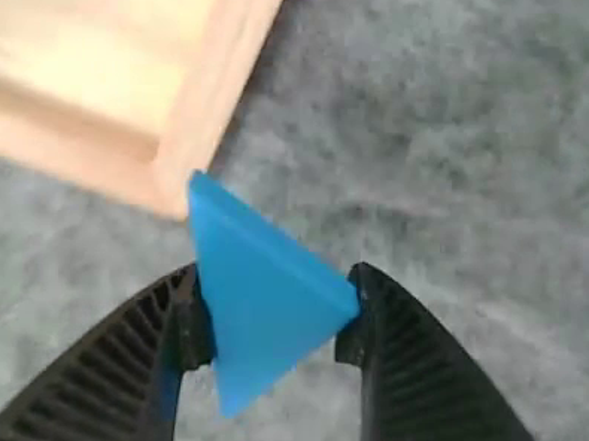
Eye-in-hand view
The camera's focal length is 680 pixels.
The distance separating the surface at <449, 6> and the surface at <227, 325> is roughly 7 cm.
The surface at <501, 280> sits 15 cm from the camera.
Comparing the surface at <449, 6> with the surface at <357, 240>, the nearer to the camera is the surface at <449, 6>.
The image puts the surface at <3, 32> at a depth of 12 cm.
